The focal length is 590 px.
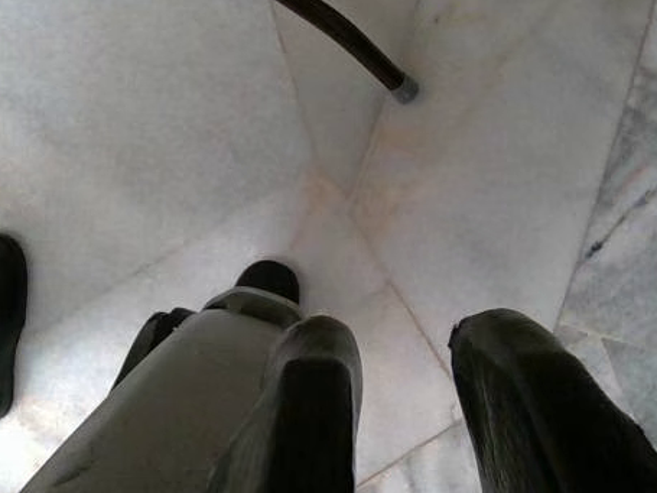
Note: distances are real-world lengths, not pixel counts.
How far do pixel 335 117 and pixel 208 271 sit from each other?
21.1cm

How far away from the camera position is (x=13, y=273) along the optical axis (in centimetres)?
59.4

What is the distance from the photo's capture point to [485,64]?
62.9 cm

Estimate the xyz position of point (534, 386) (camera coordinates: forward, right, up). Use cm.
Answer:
(7.1, 2.5, -1.7)

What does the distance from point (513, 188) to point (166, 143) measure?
1.225ft

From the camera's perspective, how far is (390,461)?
2.064ft

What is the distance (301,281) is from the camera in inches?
24.54

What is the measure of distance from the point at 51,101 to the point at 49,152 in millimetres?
52

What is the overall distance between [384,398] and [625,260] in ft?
1.015

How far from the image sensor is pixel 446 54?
24.62 inches

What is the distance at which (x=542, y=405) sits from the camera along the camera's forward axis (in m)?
0.067

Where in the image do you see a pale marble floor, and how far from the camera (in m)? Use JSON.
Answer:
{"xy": [120, 110], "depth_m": 0.610}

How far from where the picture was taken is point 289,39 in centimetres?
61.3

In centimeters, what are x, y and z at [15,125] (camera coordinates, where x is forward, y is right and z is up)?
(60.5, -32.7, 12.6)

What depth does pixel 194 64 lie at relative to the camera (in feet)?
2.004
